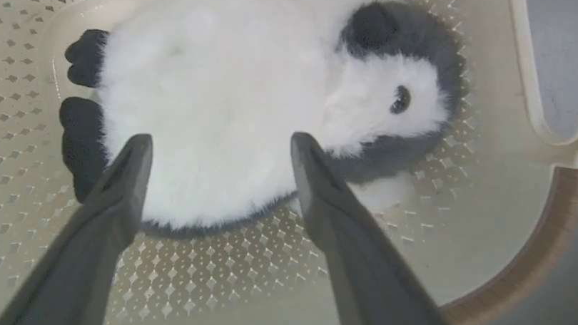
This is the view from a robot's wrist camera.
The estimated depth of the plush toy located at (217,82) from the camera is 0.164 metres.
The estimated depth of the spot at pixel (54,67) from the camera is 0.243 metres.
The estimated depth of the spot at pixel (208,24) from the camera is 0.162 metres.
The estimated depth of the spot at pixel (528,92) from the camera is 0.175 metres.
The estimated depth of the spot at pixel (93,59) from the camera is 0.173 metres.
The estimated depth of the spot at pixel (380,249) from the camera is 0.071 metres.
